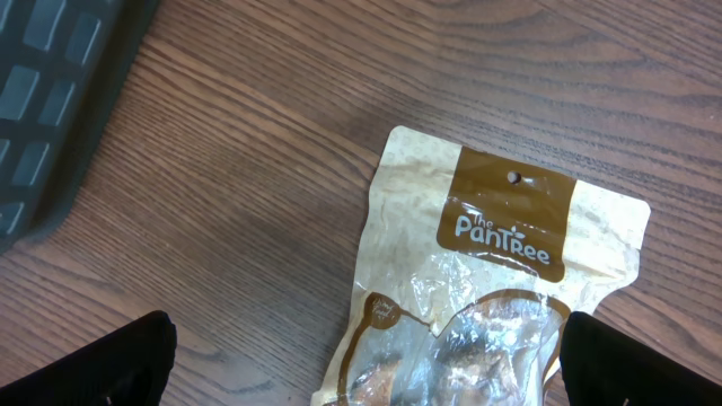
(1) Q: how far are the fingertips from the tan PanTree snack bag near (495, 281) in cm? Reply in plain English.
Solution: Measured at the fingertips, my distance to the tan PanTree snack bag near (495, 281) is 12.4 centimetres.
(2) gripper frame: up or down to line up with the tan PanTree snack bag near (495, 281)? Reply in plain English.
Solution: To aim directly at the tan PanTree snack bag near (495, 281), the end effector must shift, in its own frame, down.
